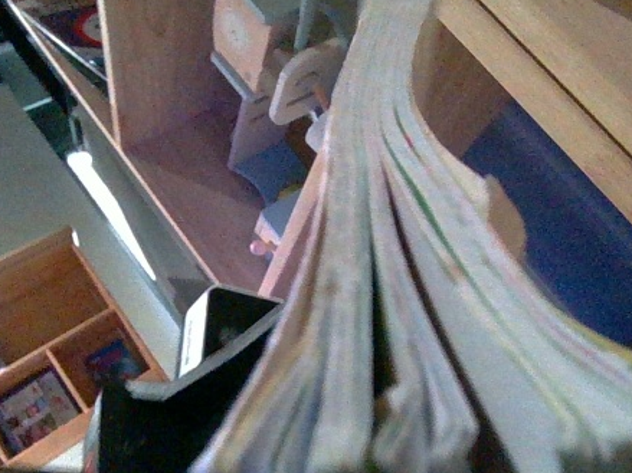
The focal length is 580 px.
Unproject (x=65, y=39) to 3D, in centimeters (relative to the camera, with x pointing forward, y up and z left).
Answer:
(75.3, 25.5, 32.5)

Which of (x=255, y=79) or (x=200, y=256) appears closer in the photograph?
(x=255, y=79)

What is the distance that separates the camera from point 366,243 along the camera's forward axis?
0.073 m

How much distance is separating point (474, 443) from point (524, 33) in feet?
0.729

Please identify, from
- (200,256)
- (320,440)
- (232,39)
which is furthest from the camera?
(200,256)

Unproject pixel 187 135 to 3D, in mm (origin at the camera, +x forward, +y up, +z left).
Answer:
(814, 140, 180)

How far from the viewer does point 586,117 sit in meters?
0.240

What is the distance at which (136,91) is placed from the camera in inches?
27.63

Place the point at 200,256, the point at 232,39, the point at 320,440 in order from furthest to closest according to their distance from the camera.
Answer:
the point at 200,256 → the point at 232,39 → the point at 320,440

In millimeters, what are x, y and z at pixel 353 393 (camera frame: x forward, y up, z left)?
(62, -17, -4)

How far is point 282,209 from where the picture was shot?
0.701 meters

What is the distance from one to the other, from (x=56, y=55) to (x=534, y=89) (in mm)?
715

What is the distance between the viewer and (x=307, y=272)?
2.80 inches

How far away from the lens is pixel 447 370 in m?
0.065

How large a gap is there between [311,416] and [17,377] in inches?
71.14

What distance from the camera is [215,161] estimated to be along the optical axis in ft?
2.665

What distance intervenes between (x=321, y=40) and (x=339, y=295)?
18.04 inches

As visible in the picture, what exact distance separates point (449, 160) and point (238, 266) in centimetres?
70.8

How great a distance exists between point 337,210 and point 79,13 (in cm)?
86.1

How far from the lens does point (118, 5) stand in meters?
0.577

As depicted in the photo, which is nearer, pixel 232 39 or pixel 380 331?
pixel 380 331

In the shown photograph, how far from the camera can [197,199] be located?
79.2 centimetres

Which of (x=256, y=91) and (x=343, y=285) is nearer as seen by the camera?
(x=343, y=285)
